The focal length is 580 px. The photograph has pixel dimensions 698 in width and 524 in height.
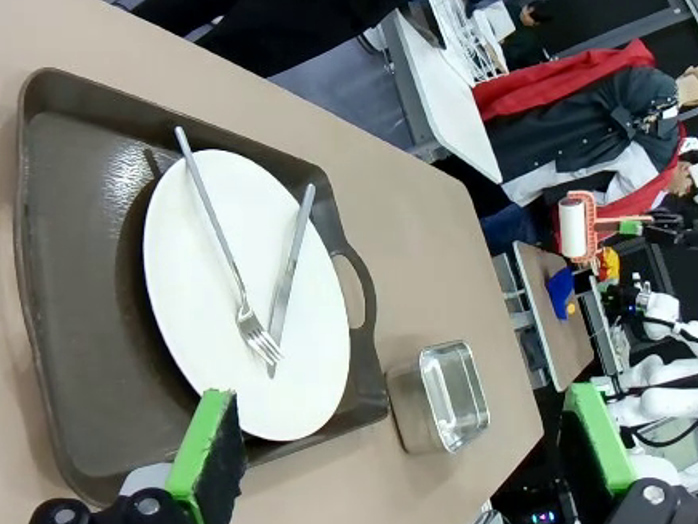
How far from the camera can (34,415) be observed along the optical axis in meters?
0.30

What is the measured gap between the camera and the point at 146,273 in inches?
15.31

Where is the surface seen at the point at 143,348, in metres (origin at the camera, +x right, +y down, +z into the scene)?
(-0.145, 0.061, 0.389)

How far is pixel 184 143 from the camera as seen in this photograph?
1.502 ft

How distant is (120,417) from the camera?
352 mm

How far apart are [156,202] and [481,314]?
76.6cm

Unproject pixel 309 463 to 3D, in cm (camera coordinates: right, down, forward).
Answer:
(-3.7, 18.2, 50.4)

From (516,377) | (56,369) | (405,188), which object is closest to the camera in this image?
(56,369)

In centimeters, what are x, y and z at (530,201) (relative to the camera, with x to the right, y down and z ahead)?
(69.1, -23.1, 213.5)

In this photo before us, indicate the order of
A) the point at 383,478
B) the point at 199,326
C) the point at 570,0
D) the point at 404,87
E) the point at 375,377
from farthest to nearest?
1. the point at 570,0
2. the point at 404,87
3. the point at 375,377
4. the point at 383,478
5. the point at 199,326

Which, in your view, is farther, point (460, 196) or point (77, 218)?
point (460, 196)

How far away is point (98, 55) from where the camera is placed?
0.43 m

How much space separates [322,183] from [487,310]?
0.58 metres

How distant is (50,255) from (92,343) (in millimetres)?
63

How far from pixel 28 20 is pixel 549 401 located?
202.2cm

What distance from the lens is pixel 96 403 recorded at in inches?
13.39

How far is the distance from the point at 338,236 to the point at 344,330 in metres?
0.12

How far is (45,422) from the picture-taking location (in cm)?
30.5

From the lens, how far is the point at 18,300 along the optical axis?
12.47 inches

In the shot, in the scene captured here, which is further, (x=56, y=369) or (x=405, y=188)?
(x=405, y=188)

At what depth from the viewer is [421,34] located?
1.47 m

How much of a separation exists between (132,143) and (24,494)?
0.912 feet

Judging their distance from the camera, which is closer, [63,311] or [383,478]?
[63,311]
